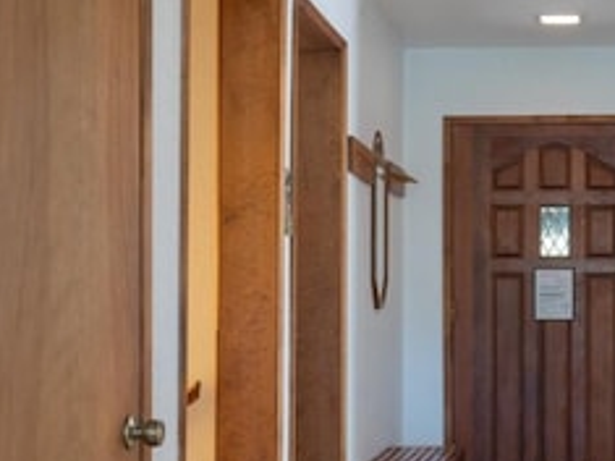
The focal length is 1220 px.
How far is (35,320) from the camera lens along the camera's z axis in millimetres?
1924

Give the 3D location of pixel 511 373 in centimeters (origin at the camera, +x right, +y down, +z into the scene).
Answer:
(103, 72, 610)

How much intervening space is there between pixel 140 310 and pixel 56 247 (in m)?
0.38

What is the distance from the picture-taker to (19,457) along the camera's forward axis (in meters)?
1.86

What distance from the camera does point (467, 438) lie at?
6.12 m

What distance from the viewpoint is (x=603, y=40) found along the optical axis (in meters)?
5.83

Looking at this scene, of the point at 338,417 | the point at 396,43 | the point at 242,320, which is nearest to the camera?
the point at 242,320

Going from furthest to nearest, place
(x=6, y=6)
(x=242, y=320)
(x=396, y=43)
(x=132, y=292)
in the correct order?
1. (x=396, y=43)
2. (x=242, y=320)
3. (x=132, y=292)
4. (x=6, y=6)

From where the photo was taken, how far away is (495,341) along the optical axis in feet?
20.1

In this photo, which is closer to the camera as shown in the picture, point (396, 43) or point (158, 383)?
point (158, 383)

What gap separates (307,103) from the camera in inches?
177

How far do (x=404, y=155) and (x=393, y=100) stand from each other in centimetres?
37

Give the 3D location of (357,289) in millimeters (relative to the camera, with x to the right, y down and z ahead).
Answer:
(196, 230, 4790)

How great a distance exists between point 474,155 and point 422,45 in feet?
1.99

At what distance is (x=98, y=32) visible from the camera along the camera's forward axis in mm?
2183

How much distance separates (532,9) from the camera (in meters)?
5.21

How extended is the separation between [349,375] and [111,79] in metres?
2.48

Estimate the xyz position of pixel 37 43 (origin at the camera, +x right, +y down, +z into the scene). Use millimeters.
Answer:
(-397, -279, 1954)

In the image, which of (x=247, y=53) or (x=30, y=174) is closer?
(x=30, y=174)

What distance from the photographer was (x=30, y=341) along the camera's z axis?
190 cm

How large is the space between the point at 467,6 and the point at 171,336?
3070mm

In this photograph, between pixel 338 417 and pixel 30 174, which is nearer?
pixel 30 174

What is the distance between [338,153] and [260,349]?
121 centimetres
